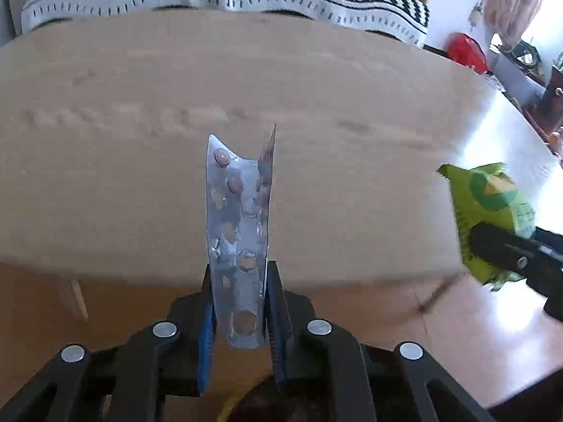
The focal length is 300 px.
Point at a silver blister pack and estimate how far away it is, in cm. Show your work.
Location: (237, 184)
Edges: (231, 345), (240, 157)
Span in pixels = √((240 - 231)² + (345 - 157)²) = 188 px
Actual span ≈ 6.9 cm
Depth = focal length · actual span / span in pixels = 300 · 6.9 / 188 = 11.0 cm
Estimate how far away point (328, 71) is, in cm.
37.4
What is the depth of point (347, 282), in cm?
18.6
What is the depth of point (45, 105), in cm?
28.0
